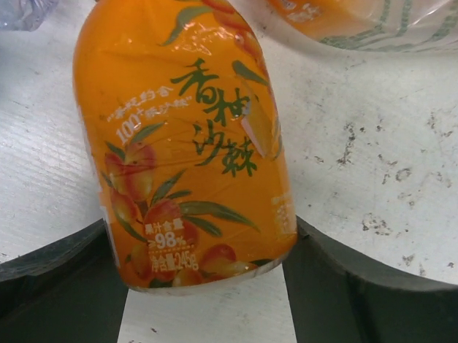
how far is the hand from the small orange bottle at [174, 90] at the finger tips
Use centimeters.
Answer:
approximately 7.7 centimeters
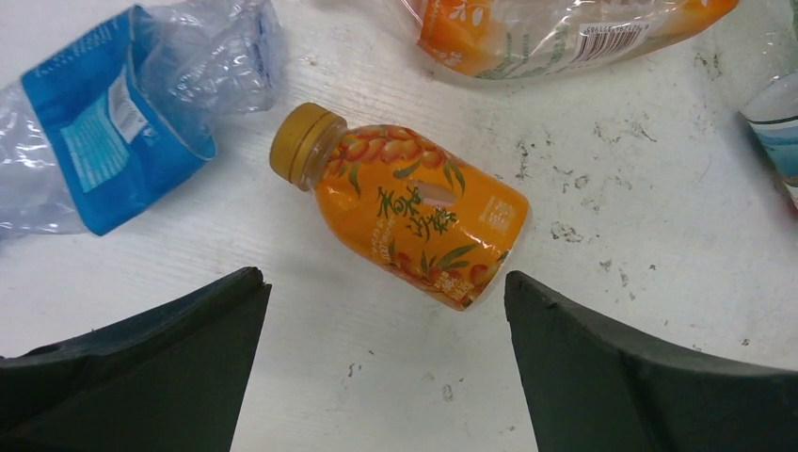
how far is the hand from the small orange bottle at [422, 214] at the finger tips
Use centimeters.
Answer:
approximately 2.9 centimeters
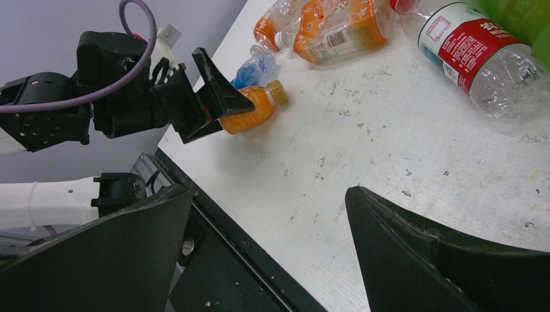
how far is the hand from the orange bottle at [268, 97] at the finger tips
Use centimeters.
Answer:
approximately 33.9 centimeters
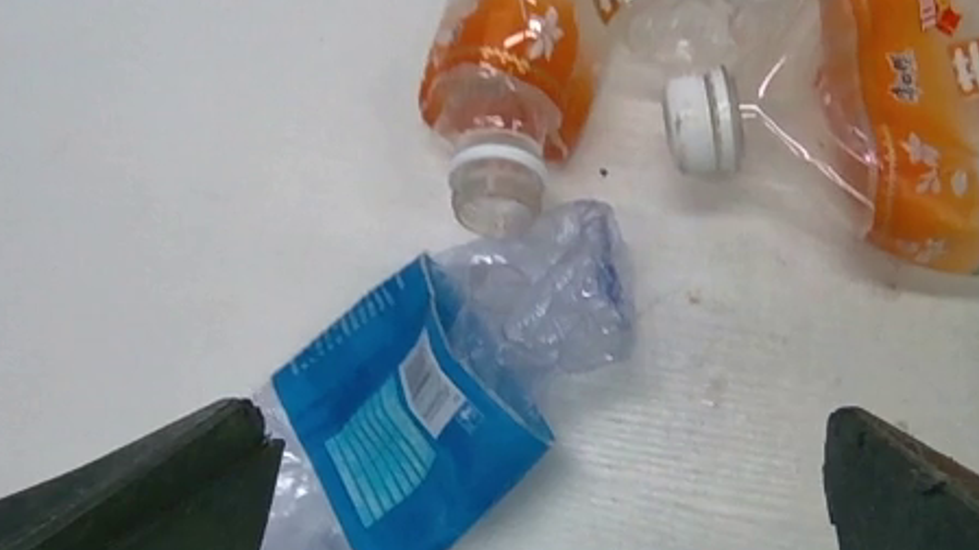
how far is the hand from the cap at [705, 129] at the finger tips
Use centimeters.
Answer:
approximately 15.0 centimeters
